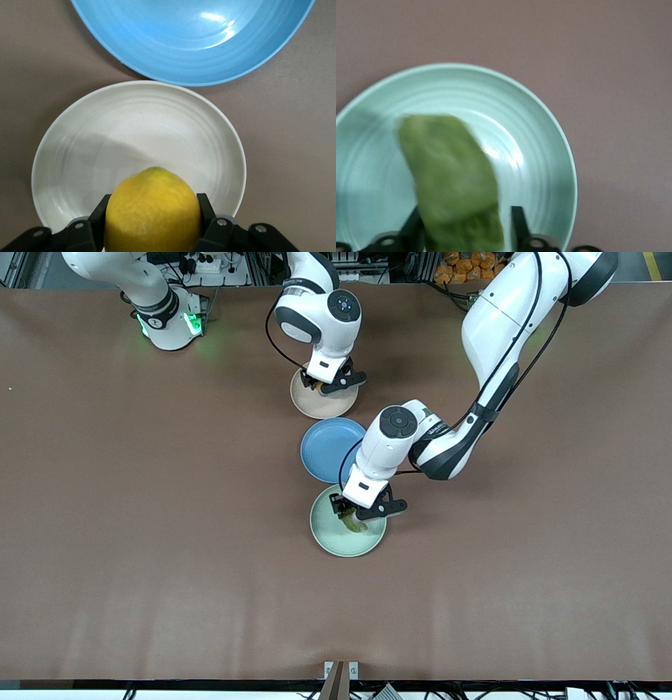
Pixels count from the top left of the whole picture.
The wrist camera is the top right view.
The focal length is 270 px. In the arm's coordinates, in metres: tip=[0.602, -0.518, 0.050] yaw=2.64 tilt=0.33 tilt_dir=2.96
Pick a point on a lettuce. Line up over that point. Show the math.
Lettuce: pixel (452, 191)
Going straight down, the gripper lands at: (469, 227)
Error right in the image ≈ -0.015 m
Error up in the image ≈ 0.029 m
Image right, in the arm's axes = (cos(yaw), sin(yaw)) = (cos(2.64), sin(2.64)) = (-0.877, 0.481)
Image up, in the arm's axes = (-sin(yaw), cos(yaw)) = (-0.481, -0.877)
Move = error right × image right + error up × image up = -0.015 × (-0.877, 0.481) + 0.029 × (-0.481, -0.877) = (-0.001, -0.033) m
New position = tip + move = (0.602, -0.518) + (-0.001, -0.033) = (0.601, -0.551) m
Length of the move = √((-0.001)² + (-0.033)²) = 0.033 m
Lined up before moving (within 0.02 m)? 0.033 ≥ 0.02, so no
